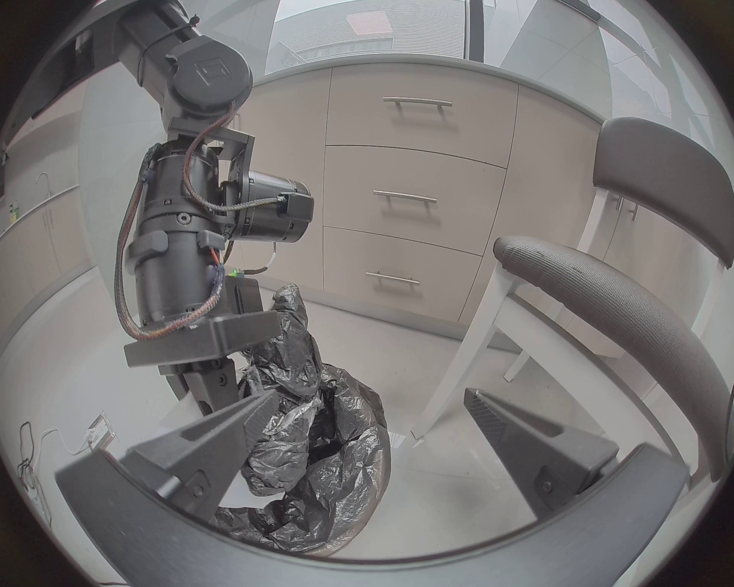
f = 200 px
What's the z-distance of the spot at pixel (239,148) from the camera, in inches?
~4.2 inches
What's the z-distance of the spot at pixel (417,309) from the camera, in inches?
~23.8 inches
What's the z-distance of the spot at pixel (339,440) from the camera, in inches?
~7.7 inches
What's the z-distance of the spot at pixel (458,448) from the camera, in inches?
~14.2 inches
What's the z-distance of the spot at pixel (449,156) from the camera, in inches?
~14.7 inches
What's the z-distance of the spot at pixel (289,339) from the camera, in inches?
~5.6 inches
